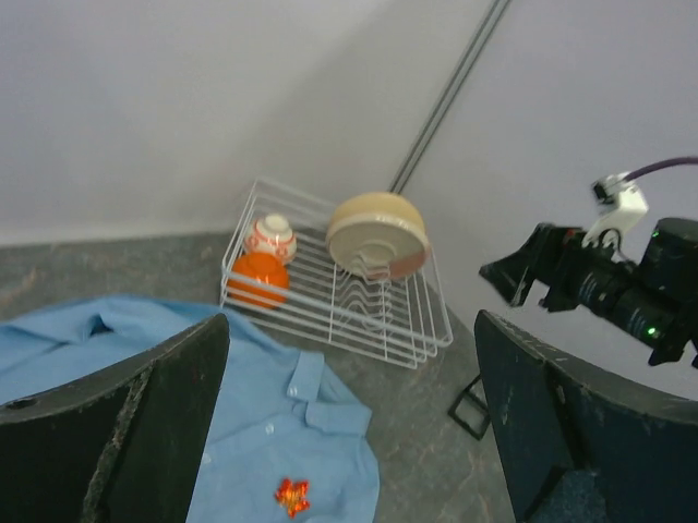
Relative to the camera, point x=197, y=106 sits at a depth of 681 millimetres.
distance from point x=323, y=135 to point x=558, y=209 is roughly 494 millimetres
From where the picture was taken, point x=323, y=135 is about 879 millimetres away.
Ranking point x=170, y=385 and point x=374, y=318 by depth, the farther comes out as point x=374, y=318.
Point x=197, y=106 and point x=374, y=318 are 498 millimetres apart.
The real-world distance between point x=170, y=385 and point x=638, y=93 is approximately 856 millimetres.
